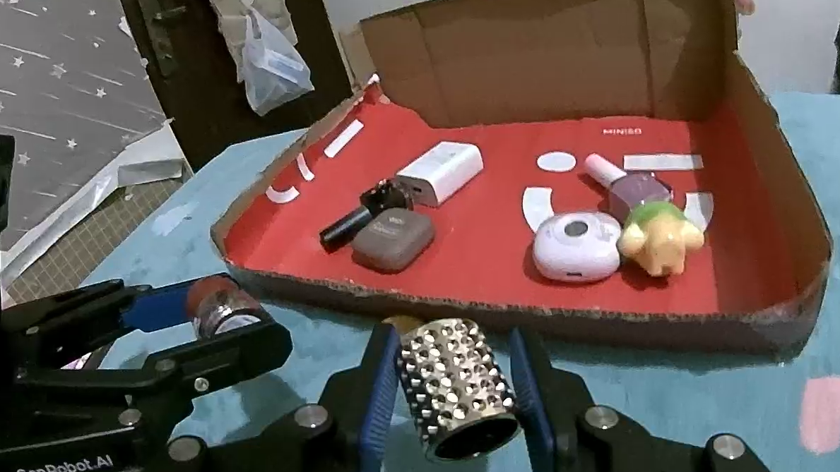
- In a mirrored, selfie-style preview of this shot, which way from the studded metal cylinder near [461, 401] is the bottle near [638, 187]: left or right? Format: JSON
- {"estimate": "left"}
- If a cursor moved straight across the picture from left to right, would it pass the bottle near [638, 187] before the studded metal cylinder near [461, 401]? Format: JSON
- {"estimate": "no"}
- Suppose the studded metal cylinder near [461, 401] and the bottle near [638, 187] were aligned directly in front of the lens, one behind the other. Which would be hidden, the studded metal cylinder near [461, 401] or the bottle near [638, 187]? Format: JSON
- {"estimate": "the bottle"}
